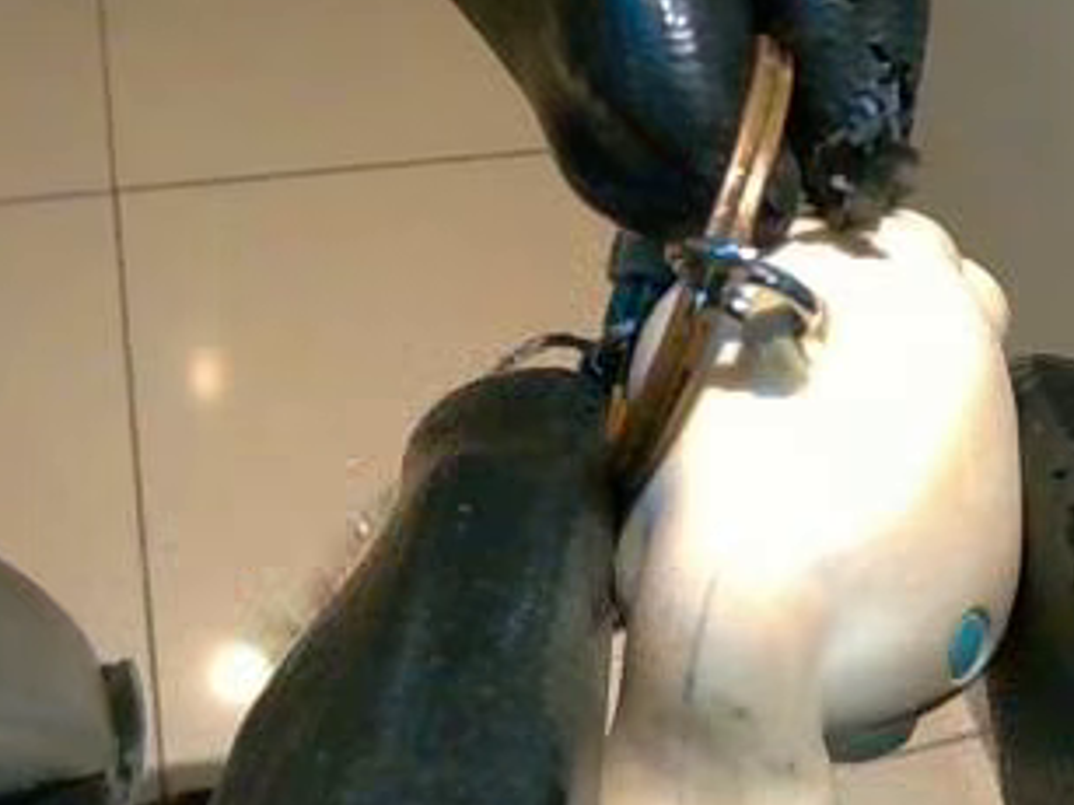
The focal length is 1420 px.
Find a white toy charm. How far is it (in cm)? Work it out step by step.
Position in the image: (823, 568)
Edges: (637, 501), (978, 672)
Size in pixels = √((978 - 637)² + (672 - 501)²) = 381 px
Real size ≈ 2.1 cm
Distance = focal length × real size / size in pixels = 1420 × 2.1 / 381 = 7.8 cm
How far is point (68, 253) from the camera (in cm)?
103.8
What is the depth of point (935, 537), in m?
0.076
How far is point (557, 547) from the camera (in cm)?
7.2
